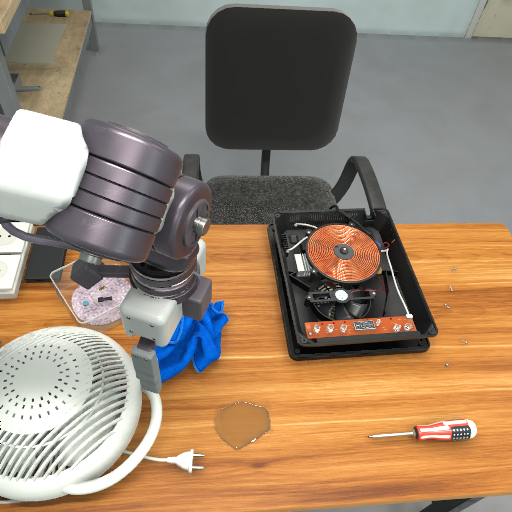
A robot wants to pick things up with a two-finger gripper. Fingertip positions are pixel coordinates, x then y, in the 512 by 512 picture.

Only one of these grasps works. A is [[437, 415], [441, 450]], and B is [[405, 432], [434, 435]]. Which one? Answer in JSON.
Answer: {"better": "A", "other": "too_narrow"}

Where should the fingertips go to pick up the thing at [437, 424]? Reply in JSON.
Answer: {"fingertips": [[417, 421], [423, 447]]}

